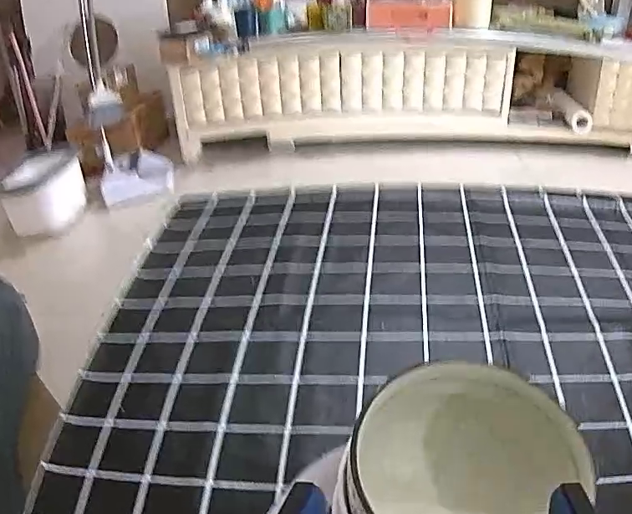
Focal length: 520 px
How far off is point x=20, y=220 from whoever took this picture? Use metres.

roughly 1.56 m

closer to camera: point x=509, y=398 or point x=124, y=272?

point x=509, y=398

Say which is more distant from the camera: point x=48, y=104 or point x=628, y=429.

point x=48, y=104

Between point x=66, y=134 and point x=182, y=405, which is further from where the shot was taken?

point x=66, y=134

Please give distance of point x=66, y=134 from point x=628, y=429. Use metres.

roughly 2.14 m

